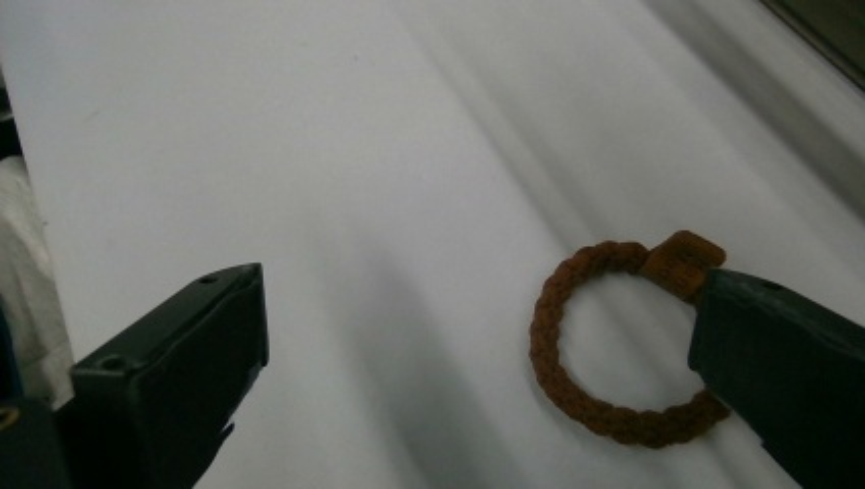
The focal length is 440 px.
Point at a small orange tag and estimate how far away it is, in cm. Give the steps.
Pixel: (686, 255)
Edge pixels: (665, 289), (700, 236)
Size in the image = √((700 − 665)² + (289 − 236)²) = 64 px
True size ≈ 1.6 cm
Depth = focal length × true size ÷ size in the image = 440 × 1.6 ÷ 64 = 11.0 cm
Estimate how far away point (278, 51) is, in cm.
16.9
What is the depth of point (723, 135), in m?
0.131
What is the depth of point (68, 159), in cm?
17.1
